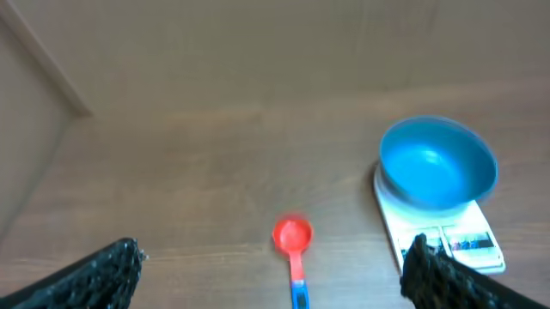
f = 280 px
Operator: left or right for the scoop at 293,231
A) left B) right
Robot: B
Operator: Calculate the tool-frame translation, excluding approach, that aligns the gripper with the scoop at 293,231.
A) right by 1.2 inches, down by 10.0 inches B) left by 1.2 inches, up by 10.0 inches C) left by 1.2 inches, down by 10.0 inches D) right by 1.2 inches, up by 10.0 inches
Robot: A
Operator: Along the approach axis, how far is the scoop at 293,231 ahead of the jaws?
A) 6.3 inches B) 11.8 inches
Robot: B
